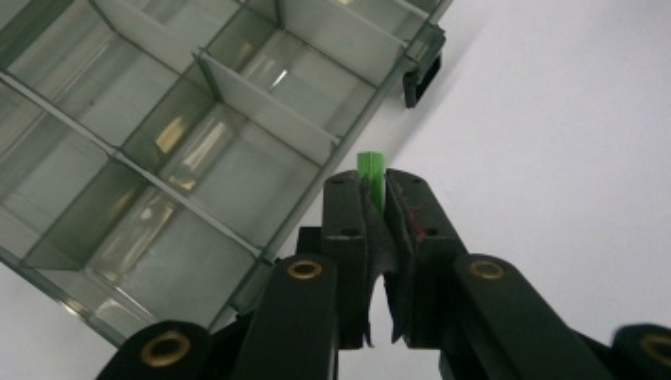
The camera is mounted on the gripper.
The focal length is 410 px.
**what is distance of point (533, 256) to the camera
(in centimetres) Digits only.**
19

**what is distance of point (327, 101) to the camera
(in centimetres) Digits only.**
20

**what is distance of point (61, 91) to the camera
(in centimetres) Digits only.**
19

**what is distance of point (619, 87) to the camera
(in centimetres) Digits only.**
21

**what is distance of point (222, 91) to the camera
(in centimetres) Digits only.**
18

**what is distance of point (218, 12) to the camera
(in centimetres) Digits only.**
20

